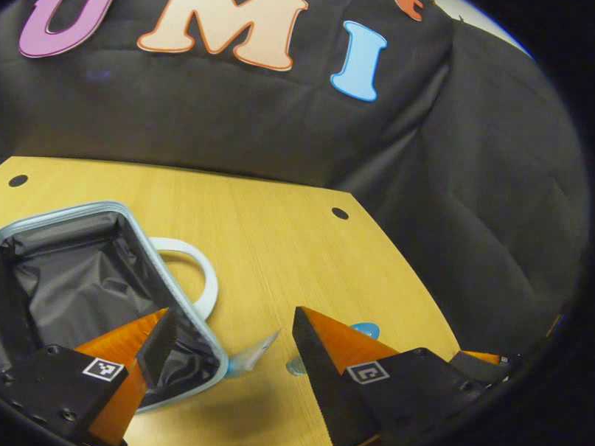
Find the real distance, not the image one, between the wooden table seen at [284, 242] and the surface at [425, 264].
65.1 cm
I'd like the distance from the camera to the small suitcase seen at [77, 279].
19.6 cm
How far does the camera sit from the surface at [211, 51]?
34.3 cm
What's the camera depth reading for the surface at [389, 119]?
66.4 cm
